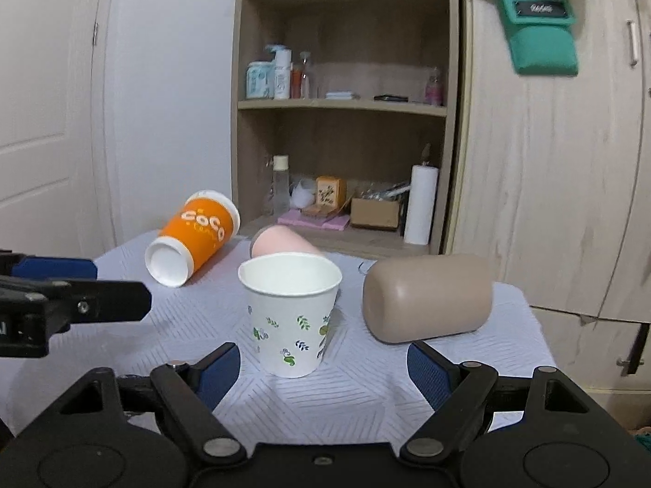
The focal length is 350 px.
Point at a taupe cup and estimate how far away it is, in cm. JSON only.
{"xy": [428, 297], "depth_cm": 26.7}
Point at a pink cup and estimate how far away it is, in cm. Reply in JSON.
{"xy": [281, 243], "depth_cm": 35.2}
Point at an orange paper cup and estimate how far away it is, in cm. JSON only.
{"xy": [194, 237], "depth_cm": 37.1}
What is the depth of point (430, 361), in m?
0.111
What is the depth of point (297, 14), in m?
0.766
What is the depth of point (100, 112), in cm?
109.7
